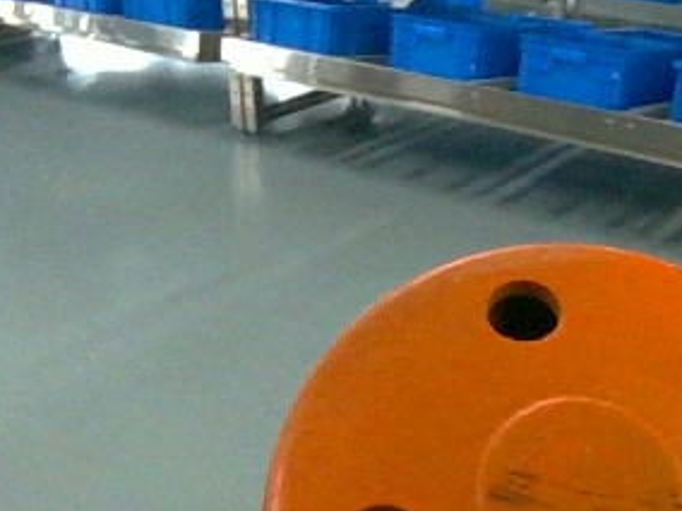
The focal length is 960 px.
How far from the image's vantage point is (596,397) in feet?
0.213

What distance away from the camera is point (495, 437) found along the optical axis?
65 millimetres

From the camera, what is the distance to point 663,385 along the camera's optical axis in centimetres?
6.5

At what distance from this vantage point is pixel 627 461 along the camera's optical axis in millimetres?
63

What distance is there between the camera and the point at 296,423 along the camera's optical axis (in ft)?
0.223

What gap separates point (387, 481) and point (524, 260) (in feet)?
0.063

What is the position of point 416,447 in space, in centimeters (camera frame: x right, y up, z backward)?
(0.5, -1.3, -6.5)

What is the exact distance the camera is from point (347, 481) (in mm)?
65

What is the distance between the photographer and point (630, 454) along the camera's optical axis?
63mm

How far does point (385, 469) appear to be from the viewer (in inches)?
2.55

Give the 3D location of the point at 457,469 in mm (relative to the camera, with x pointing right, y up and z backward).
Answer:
(8, -15, -65)

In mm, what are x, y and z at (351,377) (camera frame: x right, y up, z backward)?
(1, -9, -68)

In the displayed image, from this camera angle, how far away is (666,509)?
0.062 meters
